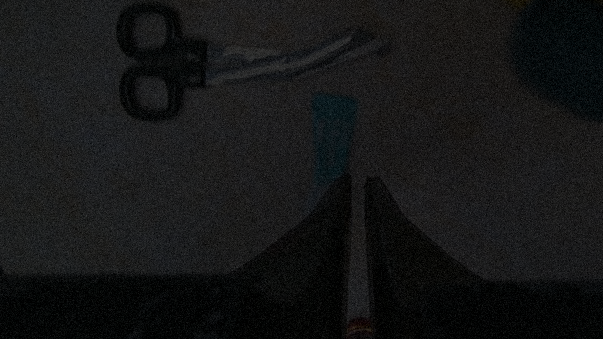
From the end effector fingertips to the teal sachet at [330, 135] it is 10.8 centimetres.
